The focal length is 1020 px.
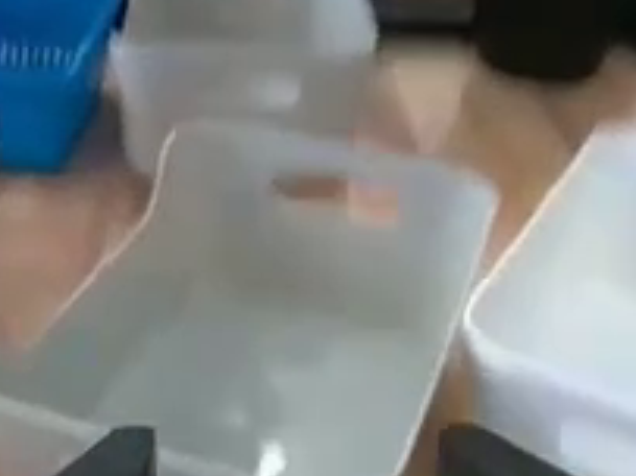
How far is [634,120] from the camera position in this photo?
67.0cm

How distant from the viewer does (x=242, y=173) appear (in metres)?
0.451

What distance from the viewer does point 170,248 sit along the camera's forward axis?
44.7cm

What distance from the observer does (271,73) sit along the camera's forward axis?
53.4 centimetres

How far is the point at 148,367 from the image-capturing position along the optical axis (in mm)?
423

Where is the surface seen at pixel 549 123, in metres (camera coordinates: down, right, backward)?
(-0.070, 0.142, -0.657)

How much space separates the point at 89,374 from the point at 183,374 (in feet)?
0.149

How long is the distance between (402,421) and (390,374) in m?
0.030

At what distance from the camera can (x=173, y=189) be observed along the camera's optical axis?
0.437 metres

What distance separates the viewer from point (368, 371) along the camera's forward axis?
1.418 ft

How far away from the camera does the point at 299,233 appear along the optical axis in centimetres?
45.5

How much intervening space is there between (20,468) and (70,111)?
286 mm

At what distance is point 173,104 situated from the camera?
1.764 feet

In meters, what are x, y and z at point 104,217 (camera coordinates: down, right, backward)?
(-0.010, -0.112, -0.522)

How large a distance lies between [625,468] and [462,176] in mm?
143

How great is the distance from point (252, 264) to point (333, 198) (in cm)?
4.8

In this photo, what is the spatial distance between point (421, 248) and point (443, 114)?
242mm

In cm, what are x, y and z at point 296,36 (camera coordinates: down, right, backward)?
(-13.4, -1.7, -68.9)
